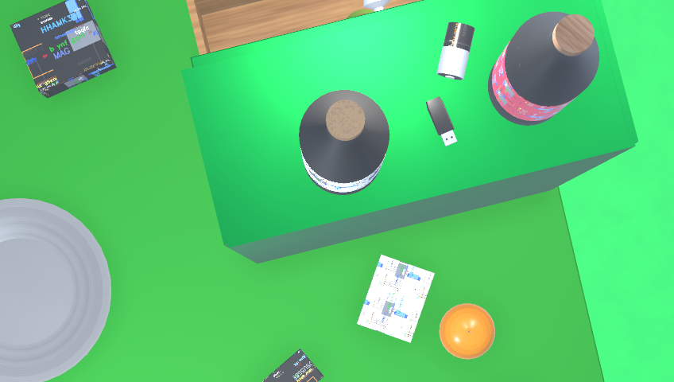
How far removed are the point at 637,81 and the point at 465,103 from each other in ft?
4.772

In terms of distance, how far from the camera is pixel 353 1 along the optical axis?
6.074 feet

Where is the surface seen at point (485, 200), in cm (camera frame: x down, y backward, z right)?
(1.1, -193.0, 17.6)

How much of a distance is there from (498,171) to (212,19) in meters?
0.461

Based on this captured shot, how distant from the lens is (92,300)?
2.120 meters

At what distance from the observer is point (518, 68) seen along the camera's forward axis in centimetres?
135.2

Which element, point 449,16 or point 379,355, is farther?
point 379,355

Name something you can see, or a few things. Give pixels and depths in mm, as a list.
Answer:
- USB stick (441, 120): 1539 mm
- bottle (544, 68): 1323 mm

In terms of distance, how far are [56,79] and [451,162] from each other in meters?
0.729

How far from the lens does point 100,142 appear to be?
84.55 inches

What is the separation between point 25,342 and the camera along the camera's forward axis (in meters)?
2.125

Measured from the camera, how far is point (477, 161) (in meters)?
1.544

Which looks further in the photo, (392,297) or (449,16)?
(392,297)

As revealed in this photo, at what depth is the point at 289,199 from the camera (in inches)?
60.65

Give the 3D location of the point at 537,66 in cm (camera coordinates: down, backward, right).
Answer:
(-10.2, -132.8, 16.4)

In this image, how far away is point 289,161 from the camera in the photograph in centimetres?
154.3

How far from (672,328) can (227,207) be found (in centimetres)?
155.2

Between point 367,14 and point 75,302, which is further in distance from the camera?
point 75,302
